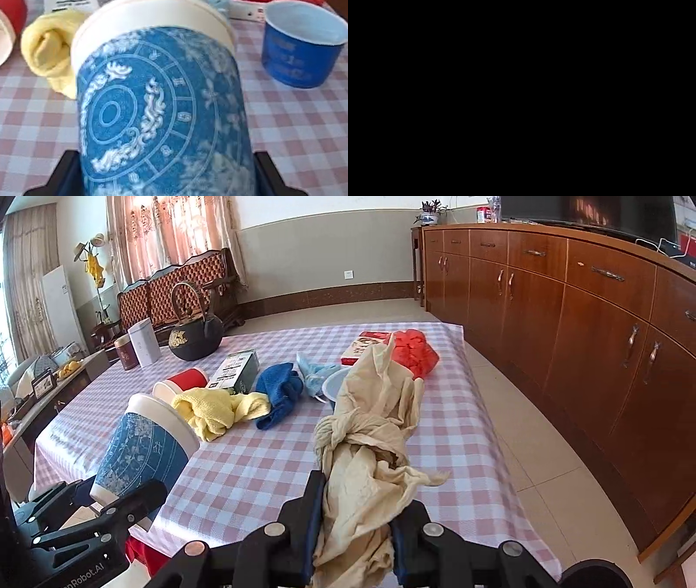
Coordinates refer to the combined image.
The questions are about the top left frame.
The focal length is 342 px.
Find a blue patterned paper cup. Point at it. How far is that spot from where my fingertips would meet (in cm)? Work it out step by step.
Where the fingertips would meet: pixel (163, 160), depth ~ 13.1 cm
Blue patterned paper cup: pixel (162, 126), depth ~ 9.1 cm
Ahead = object depth - fingertip depth = 9.1 - 13.1 = -4.0 cm
Right of the fingertips ~ 0.0 cm
Down from the fingertips ~ -2.0 cm
Straight-line distance = sqrt(ahead**2 + right**2 + down**2) = sqrt((-4.0)**2 + 0.0**2 + (-2.0)**2) = 4.5 cm
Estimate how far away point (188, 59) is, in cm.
10.5
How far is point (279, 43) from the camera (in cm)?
27.4
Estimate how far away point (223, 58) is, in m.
0.113
